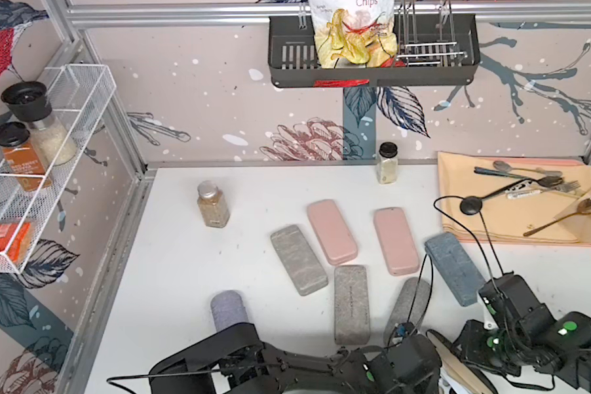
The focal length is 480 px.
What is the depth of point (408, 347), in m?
0.680
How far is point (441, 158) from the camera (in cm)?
121.6
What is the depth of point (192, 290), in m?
0.998
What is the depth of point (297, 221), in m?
1.115
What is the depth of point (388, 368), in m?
0.683
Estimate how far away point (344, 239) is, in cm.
106.0
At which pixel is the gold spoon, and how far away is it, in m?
(590, 204), 1.115 m
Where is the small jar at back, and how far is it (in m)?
(389, 167), 1.148 m
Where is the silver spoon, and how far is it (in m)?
(501, 164), 1.214 m
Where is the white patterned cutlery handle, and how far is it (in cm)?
(523, 189), 116.4 cm
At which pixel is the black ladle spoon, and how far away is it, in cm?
(471, 204), 113.4 cm
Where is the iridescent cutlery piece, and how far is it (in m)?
(477, 168), 1.216 m
